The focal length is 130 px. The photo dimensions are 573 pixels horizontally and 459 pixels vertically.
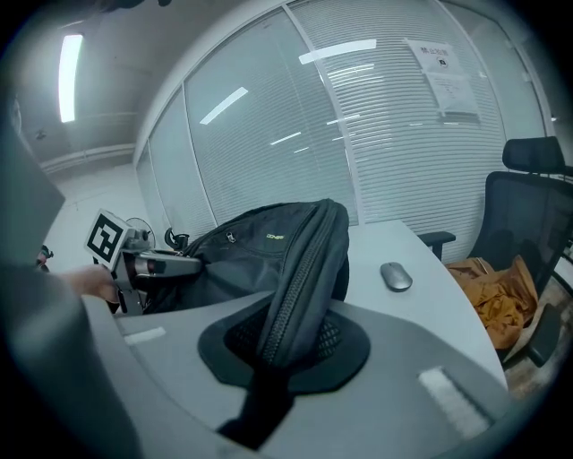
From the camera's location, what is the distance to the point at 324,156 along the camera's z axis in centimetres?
61.6

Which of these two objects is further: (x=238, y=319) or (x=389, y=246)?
(x=389, y=246)

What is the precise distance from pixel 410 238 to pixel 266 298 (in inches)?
21.75

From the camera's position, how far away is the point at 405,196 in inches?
20.88

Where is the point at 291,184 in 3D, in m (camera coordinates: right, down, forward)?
(0.016, -0.240, 0.731)

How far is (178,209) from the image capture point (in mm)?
1297

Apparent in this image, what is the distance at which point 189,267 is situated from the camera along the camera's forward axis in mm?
174

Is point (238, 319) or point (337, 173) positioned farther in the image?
point (337, 173)

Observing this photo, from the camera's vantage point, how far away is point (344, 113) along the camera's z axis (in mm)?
502

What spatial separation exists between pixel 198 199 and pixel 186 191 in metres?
0.211

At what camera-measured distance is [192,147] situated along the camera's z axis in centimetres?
90.7

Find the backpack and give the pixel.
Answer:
[269, 246]

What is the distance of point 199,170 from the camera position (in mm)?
964

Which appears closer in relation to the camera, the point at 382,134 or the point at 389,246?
the point at 389,246

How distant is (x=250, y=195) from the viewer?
86.0 cm

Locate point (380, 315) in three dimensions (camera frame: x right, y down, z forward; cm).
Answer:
(5.2, 5.0, 6.0)

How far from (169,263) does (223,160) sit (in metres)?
0.913

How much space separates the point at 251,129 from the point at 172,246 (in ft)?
3.579
